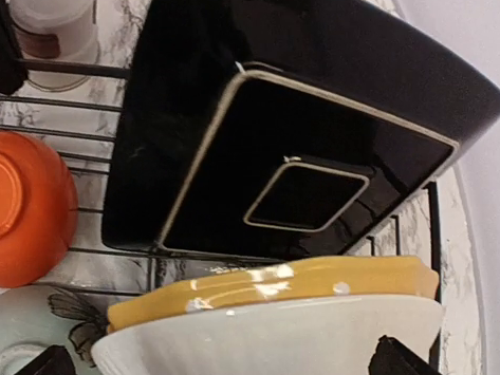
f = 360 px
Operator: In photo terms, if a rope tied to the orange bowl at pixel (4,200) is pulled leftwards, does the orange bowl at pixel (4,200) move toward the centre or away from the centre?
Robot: away from the centre
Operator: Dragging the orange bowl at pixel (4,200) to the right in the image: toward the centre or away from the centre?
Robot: toward the centre
